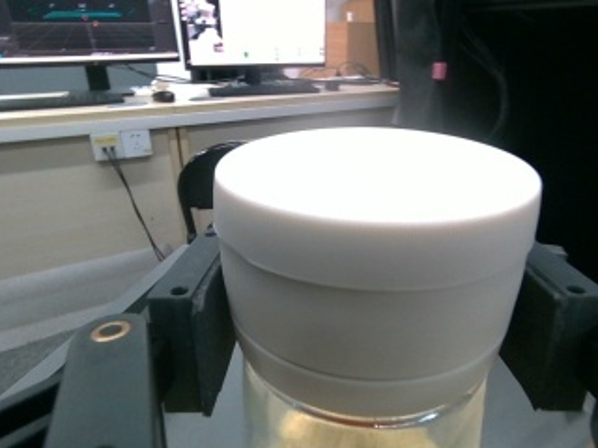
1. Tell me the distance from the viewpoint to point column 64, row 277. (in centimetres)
142.5 cm
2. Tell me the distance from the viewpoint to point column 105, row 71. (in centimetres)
159.1 cm
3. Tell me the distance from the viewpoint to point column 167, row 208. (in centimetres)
149.3 cm
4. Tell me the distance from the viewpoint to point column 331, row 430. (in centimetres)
7.4 cm
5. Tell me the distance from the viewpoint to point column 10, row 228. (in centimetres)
131.2 cm
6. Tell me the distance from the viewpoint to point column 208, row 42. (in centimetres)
160.8 cm
